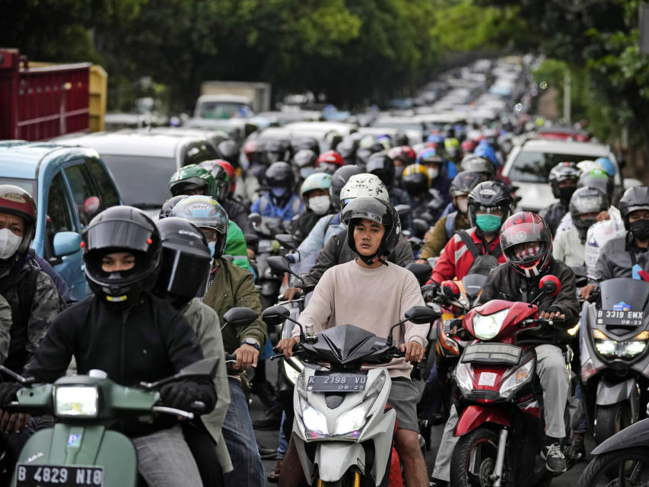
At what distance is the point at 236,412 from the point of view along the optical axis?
37.5 feet

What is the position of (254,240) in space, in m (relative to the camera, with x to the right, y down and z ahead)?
(-0.55, -0.02, 20.25)

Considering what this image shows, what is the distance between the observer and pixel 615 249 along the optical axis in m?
17.2

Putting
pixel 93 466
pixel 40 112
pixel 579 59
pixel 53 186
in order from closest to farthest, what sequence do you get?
pixel 93 466, pixel 53 186, pixel 40 112, pixel 579 59

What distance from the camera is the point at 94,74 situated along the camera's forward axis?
43.8 m

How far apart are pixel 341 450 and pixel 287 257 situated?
24.5 feet

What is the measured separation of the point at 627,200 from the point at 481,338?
355 cm

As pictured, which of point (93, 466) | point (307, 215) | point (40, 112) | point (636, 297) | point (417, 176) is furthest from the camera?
point (40, 112)

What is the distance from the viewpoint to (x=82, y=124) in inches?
1589

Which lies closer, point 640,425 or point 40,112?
point 640,425

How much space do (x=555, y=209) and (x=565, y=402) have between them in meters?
9.60

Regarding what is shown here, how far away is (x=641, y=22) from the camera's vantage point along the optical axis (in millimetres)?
35272

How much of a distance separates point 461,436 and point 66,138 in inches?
701

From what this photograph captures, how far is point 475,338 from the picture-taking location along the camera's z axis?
46.0ft

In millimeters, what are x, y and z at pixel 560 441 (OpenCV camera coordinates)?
(1313, 1104, 14271)

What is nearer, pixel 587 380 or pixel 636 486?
pixel 636 486

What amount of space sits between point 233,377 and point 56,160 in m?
7.12

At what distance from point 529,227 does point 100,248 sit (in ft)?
20.3

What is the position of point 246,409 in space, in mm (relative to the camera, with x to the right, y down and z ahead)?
(-353, 757, 11673)

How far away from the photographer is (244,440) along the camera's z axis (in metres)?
11.1

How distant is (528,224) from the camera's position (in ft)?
48.4

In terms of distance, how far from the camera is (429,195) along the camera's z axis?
1081 inches

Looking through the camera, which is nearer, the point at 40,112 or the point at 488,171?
the point at 488,171
